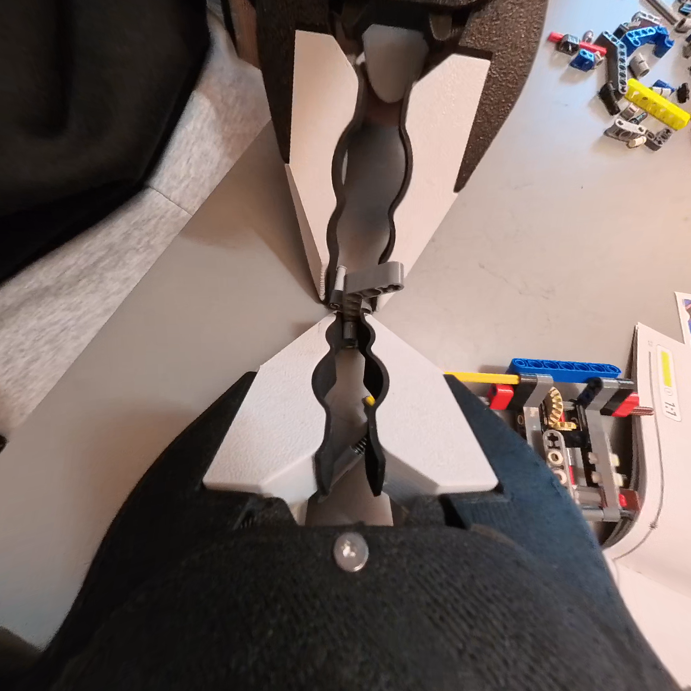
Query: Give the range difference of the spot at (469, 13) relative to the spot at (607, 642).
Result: 56 millimeters more distance.
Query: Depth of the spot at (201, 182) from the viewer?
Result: Its depth is about 236 millimeters.
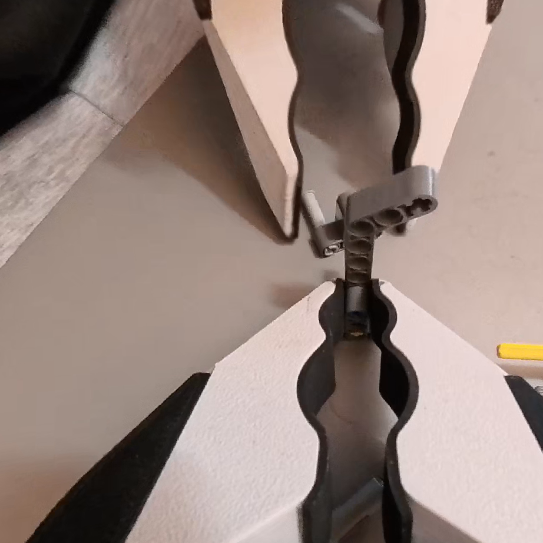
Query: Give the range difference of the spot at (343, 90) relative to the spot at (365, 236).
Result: 77 millimeters more distance.
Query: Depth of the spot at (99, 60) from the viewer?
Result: Its depth is about 275 millimeters.
